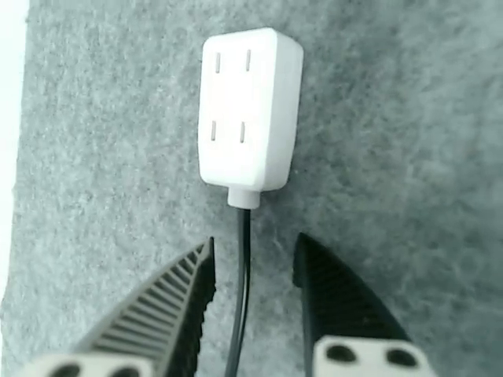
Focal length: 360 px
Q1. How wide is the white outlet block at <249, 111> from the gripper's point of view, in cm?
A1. approximately 3.5 cm

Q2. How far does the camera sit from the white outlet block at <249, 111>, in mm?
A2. approximately 119 mm

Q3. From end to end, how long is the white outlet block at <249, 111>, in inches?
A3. approximately 2.4 in

